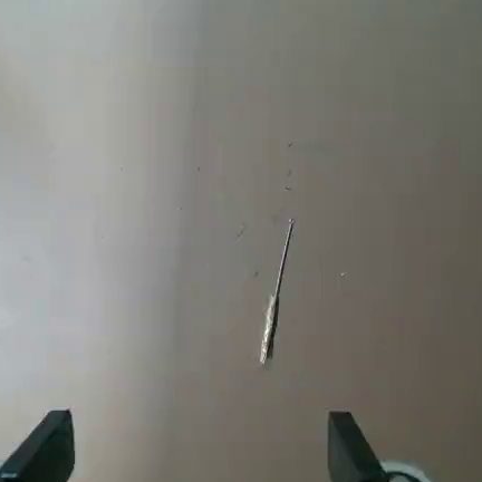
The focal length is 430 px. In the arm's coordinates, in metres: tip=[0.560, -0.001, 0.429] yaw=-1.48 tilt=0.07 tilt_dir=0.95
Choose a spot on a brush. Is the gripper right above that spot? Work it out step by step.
Brush: pixel (270, 321)
Going straight down, the gripper lands at: (240, 283)
Error right in the picture ≈ 0.040 m
Error up in the picture ≈ -0.052 m
Picture right, in the arm's axes = (cos(yaw), sin(yaw)) = (cos(-1.48), sin(-1.48)) = (0.091, -0.996)
Picture up, in the arm's axes = (-sin(yaw), cos(yaw)) = (0.996, 0.091)
Move = error right × picture right + error up × picture up = 0.040 × (0.091, -0.996) + (-0.052) × (0.996, 0.091) = (-0.048, -0.045) m
Target = tip + move = (0.560, -0.001) + (-0.048, -0.045) = (0.512, -0.046) m
Length of the move = √((-0.048)² + (-0.045)²) = 0.066 m
Lined up (within 0.02 m)? 0.066 ≥ 0.02, so no
